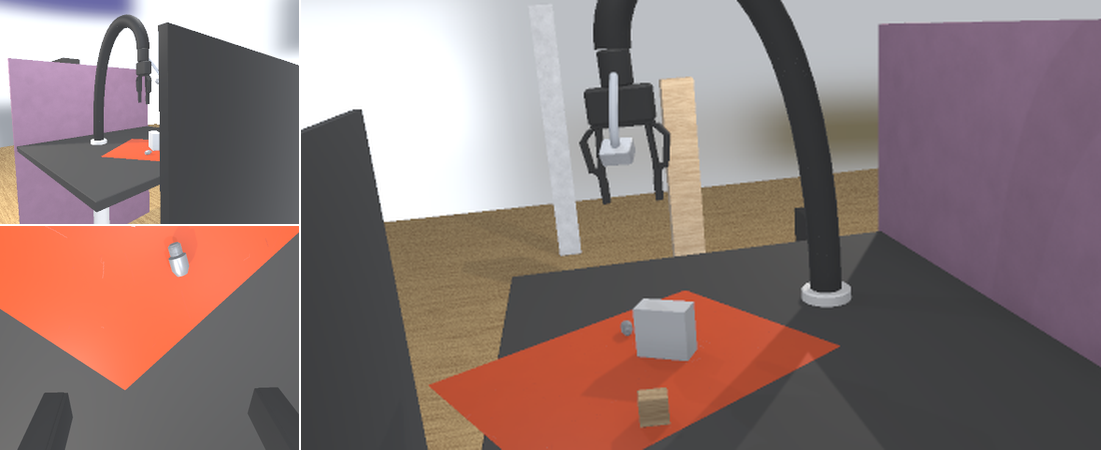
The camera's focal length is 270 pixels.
The spot at pixel (47, 285) is at a depth of 0.326 m.
The scene depth at the plug at (178, 260) is 0.295 m.
The distance between the lens and the spot at pixel (34, 265) is 0.313 m.
In the comparison between the spot at pixel (21, 330) and the spot at pixel (276, 384), the closer to the camera is the spot at pixel (21, 330).
